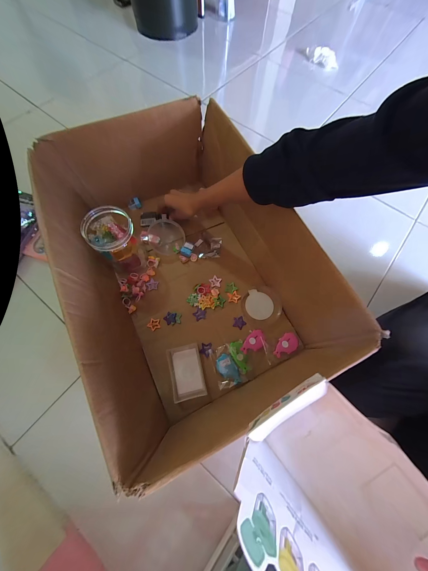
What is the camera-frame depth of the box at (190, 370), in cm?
40.2
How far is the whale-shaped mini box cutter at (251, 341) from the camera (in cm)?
42.3
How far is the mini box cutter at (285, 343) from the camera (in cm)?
42.4
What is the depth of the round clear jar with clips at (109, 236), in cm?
42.7
